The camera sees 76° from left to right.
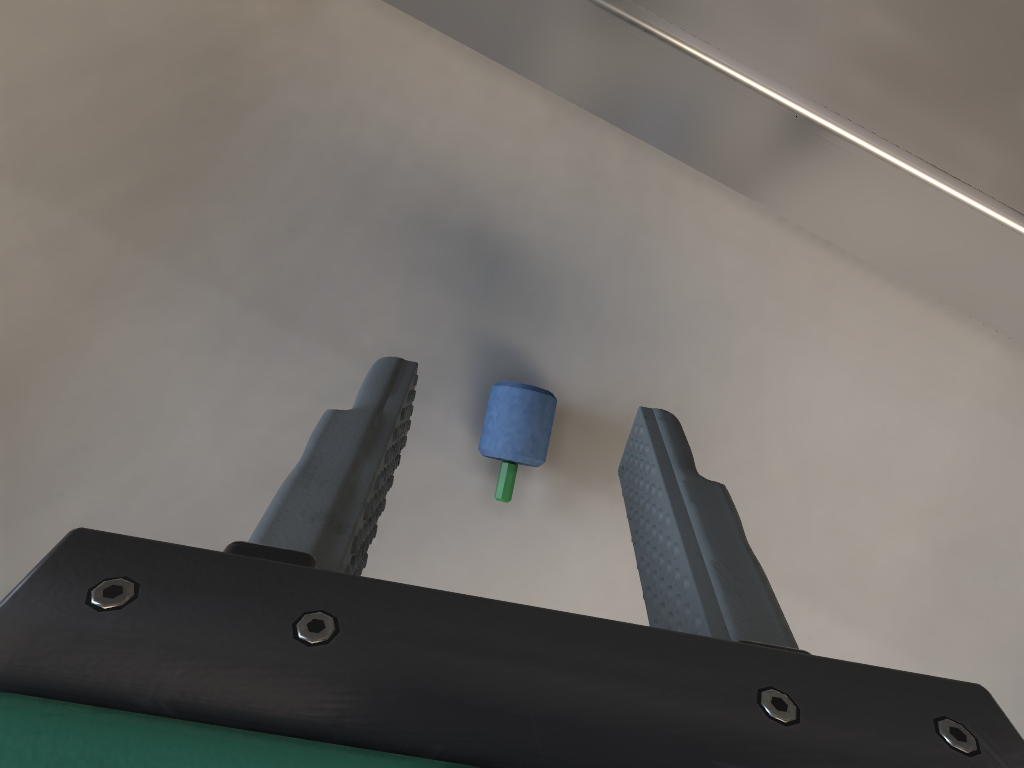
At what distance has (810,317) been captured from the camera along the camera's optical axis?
0.258m

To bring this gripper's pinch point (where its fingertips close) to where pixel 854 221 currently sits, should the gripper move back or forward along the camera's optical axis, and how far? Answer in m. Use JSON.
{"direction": "back", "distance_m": 0.036}

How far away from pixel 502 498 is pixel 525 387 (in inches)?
1.51

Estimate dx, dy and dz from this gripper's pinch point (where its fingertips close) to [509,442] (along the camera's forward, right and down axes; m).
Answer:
(0.052, -0.003, 0.011)

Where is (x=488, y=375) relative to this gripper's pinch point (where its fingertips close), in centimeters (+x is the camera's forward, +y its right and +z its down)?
(7.8, -1.1, -1.2)

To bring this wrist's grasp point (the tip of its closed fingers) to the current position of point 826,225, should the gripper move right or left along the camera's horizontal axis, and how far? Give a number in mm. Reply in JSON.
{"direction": "right", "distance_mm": 62}

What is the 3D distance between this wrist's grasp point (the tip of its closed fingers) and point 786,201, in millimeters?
77

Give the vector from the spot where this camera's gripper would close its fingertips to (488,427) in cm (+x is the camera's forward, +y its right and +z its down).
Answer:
(5.8, -1.0, 0.6)

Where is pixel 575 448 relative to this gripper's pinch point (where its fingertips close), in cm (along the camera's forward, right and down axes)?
(7.7, 2.1, 1.5)

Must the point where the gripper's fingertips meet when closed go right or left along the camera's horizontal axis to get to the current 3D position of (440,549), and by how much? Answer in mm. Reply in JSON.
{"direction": "left", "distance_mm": 28}

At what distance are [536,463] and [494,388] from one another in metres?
0.029

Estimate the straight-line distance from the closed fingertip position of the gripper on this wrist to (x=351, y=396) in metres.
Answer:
0.095

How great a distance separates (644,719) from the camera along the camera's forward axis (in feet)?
0.218

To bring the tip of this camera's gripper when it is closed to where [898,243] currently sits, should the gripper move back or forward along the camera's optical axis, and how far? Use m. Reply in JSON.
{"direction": "back", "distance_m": 0.036}

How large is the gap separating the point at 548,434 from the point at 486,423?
22 millimetres

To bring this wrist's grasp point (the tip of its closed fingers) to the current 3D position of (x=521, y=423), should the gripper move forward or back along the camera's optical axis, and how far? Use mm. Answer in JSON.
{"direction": "forward", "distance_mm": 53}

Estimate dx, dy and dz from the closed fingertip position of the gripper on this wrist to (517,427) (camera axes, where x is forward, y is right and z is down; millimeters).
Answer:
(53, -1, 6)

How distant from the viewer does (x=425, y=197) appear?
0.250 m

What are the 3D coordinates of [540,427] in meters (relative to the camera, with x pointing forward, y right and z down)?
(0.220, 0.010, 0.015)

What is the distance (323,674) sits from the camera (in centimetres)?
6.4
